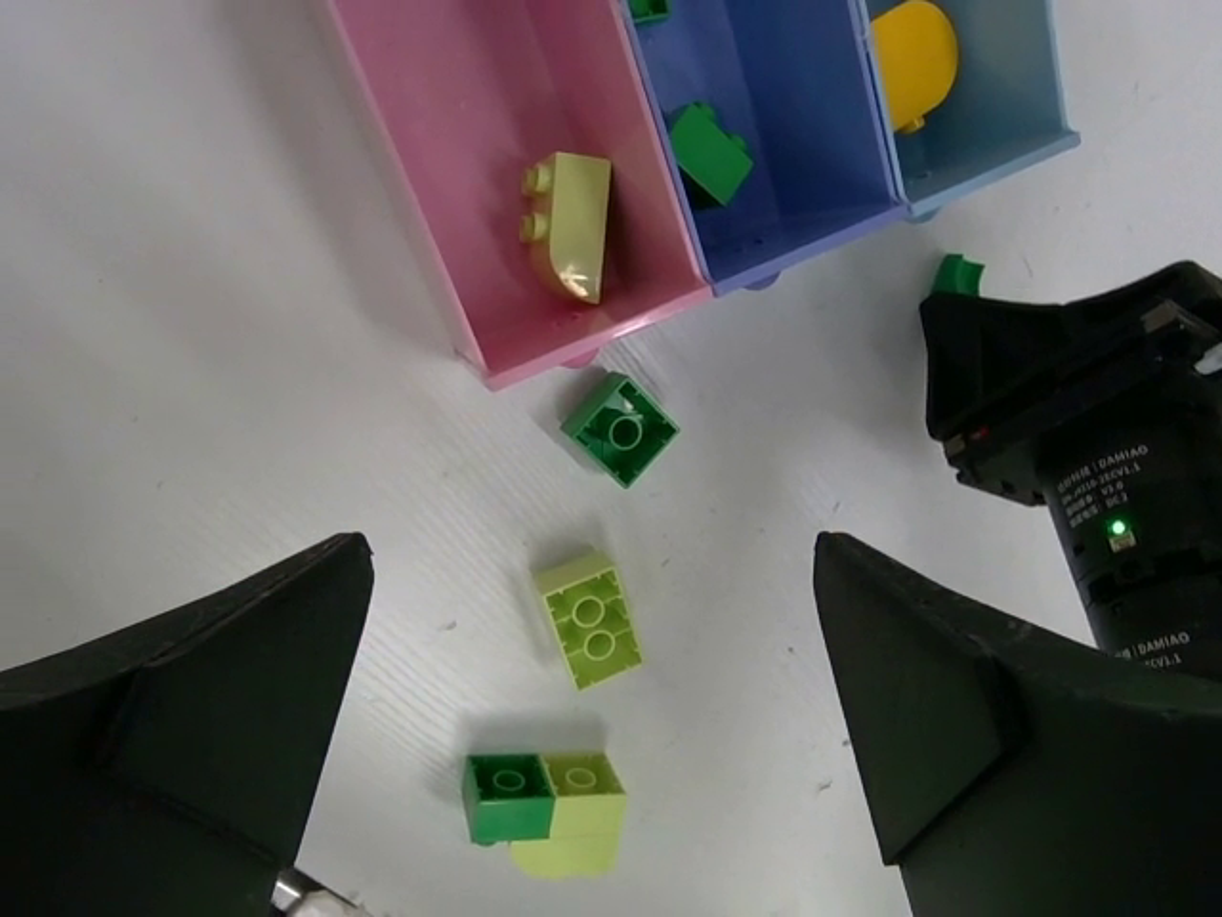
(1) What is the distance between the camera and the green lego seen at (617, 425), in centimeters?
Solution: around 29.2 cm
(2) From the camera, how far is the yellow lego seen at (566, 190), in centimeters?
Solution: around 24.4 cm
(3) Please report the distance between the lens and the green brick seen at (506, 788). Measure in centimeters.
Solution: around 30.9 cm
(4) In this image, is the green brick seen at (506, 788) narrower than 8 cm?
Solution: yes
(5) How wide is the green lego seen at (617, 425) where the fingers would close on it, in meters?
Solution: around 0.035 m
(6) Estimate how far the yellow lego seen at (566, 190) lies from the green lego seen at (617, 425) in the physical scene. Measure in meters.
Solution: around 0.090 m
